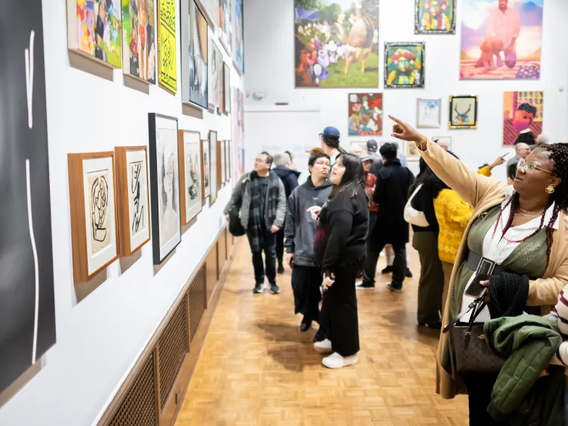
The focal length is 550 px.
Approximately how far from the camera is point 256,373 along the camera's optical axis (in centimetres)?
490

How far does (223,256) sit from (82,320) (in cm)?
581

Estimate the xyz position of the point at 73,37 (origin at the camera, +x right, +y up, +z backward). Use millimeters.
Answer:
(-798, 664, -2047)

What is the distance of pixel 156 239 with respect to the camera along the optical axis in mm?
3466

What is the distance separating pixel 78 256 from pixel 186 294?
2.57m

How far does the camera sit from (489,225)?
2.91m

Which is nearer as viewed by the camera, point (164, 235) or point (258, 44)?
point (164, 235)

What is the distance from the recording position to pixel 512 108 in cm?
1370

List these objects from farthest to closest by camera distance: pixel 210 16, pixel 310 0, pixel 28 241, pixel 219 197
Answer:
pixel 310 0 → pixel 219 197 → pixel 210 16 → pixel 28 241

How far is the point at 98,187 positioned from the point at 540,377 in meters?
2.13

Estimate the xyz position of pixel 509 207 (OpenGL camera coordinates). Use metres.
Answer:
(1.17, 0.03, -2.83)

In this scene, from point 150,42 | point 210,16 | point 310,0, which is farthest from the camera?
point 310,0

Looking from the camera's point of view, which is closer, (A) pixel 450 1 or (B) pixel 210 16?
(B) pixel 210 16

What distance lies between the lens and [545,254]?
2.70 m

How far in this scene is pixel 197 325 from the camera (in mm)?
5388

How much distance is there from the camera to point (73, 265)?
212 cm

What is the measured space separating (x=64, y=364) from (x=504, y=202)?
223cm

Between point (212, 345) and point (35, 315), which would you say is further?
point (212, 345)

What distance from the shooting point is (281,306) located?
22.5 feet

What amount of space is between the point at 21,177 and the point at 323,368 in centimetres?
392

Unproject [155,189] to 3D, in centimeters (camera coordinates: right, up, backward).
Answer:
(-80, 15, -341)

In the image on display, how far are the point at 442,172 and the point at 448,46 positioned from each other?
11490mm

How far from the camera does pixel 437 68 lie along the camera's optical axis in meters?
13.6
